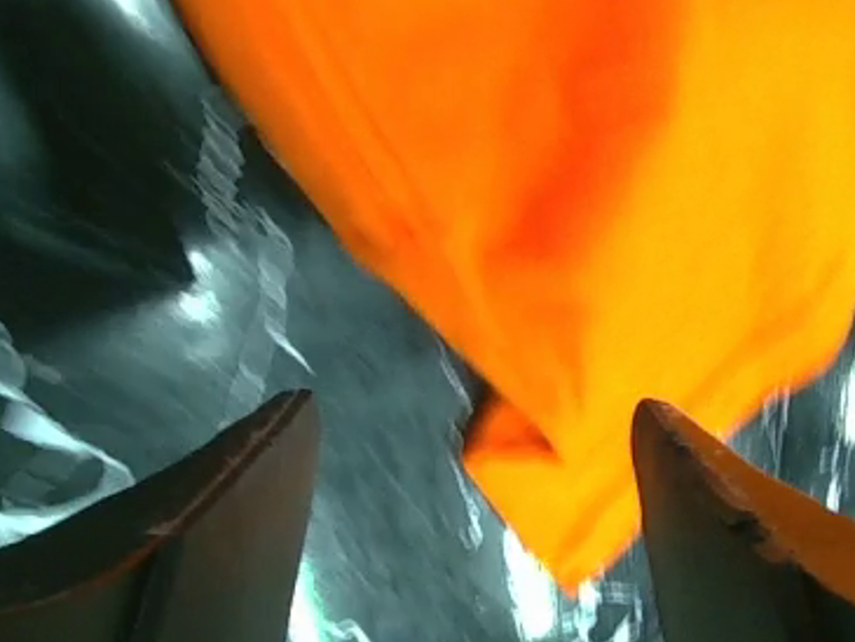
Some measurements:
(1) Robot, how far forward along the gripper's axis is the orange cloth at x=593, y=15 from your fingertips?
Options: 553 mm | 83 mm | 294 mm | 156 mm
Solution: 83 mm
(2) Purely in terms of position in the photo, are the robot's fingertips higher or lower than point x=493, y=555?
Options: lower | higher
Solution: higher
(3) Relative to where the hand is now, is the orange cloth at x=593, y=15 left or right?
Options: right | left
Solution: right
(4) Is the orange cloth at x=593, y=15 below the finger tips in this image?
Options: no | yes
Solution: no
